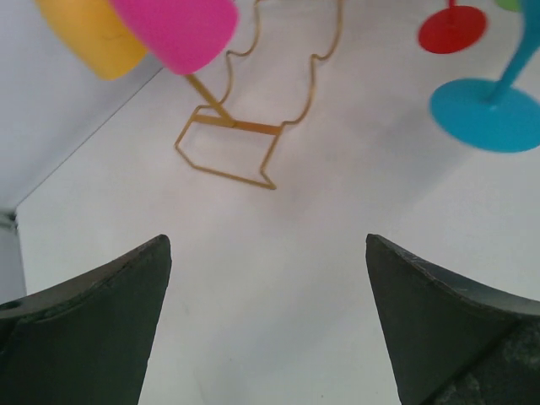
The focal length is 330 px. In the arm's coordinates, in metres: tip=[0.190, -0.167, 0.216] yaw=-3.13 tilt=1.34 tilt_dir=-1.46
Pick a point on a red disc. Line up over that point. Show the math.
Red disc: at (454, 29)
Spot straight below the gripper: (355, 305)
Error right in the picture ≈ 0.158 m
Error up in the picture ≈ 0.312 m
Picture right, in the arm's axes = (cos(yaw), sin(yaw)) = (cos(-3.13), sin(-3.13)) = (-1.000, -0.012)
Picture up, in the arm's axes = (-sin(yaw), cos(yaw)) = (0.012, -1.000)
Move = error right × picture right + error up × picture up = 0.158 × (-1.000, -0.012) + 0.312 × (0.012, -1.000) = (-0.154, -0.314) m
New position = tip + move = (0.190, -0.167) + (-0.154, -0.314) = (0.036, -0.481) m
Distance to move = √((-0.154)² + (-0.314)²) = 0.350 m
Lined up before moving (within 0.02 m)? 0.350 ≥ 0.02, so no
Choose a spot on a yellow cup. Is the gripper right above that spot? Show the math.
Yellow cup: at (89, 25)
Spot straight below the gripper: (355, 305)
Error right in the picture ≈ -0.173 m
Error up in the picture ≈ 0.229 m
Picture right, in the arm's axes = (cos(yaw), sin(yaw)) = (cos(-3.13), sin(-3.13)) = (-1.000, -0.012)
Picture up, in the arm's axes = (-sin(yaw), cos(yaw)) = (0.012, -1.000)
Move = error right × picture right + error up × picture up = -0.173 × (-1.000, -0.012) + 0.229 × (0.012, -1.000) = (0.176, -0.227) m
New position = tip + move = (0.190, -0.167) + (0.176, -0.227) = (0.366, -0.394) m
Distance to move = √(0.176² + (-0.227)²) = 0.287 m
Lined up (within 0.02 m)? 0.287 ≥ 0.02, so no
